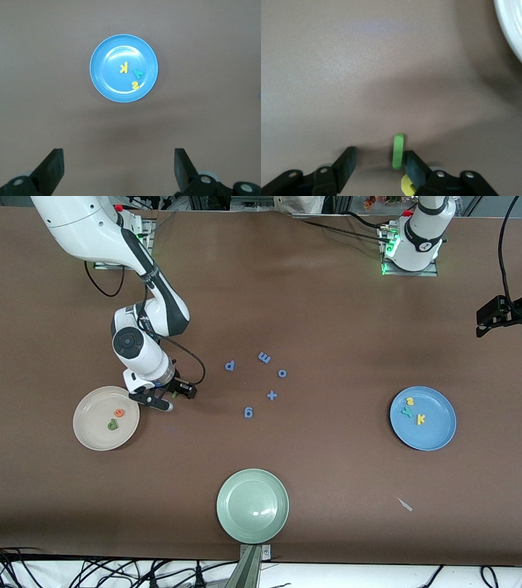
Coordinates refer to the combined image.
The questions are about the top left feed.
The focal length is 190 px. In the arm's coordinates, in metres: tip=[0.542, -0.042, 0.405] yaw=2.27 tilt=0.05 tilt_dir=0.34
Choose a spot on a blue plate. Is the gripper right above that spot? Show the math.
Blue plate: pixel (102, 79)
Spot straight below the gripper: (130, 84)
Offset right in the image ≈ -0.082 m
Offset up in the image ≈ 0.017 m
Image right, in the arm's axes = (cos(yaw), sin(yaw)) = (cos(2.27), sin(2.27)) = (-0.644, 0.765)
Image up, in the arm's axes = (-sin(yaw), cos(yaw)) = (-0.765, -0.644)
Move = offset right × image right + offset up × image up = -0.082 × (-0.644, 0.765) + 0.017 × (-0.765, -0.644) = (0.040, -0.074) m
Target = tip + move = (0.542, -0.042) + (0.040, -0.074) = (0.582, -0.116) m
Distance to move = √(0.040² + (-0.074)²) = 0.084 m
Lined up (within 0.02 m)? 0.084 ≥ 0.02, so no
